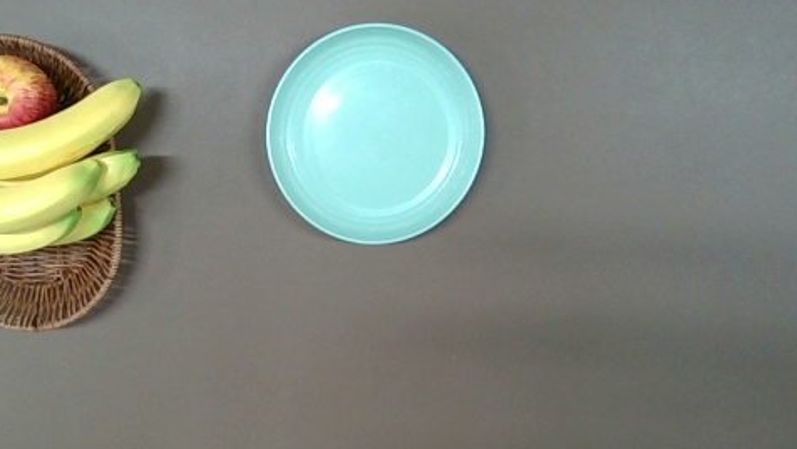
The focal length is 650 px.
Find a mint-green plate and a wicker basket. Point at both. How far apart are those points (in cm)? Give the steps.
Mint-green plate: pixel (375, 133), depth: about 61.1 cm
Wicker basket: pixel (24, 285), depth: about 65.4 cm
Difference across the image: about 38.1 cm
Depth difference = 65.4 - 61.1 = 4.3 cm
Distance = sqrt(difference across the image^2 + depth difference^2) = sqrt(38.1^2 + 4.3^2) = 38.3 cm
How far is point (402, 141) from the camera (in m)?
0.610
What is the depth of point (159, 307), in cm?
66.0
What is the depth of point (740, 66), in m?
0.588
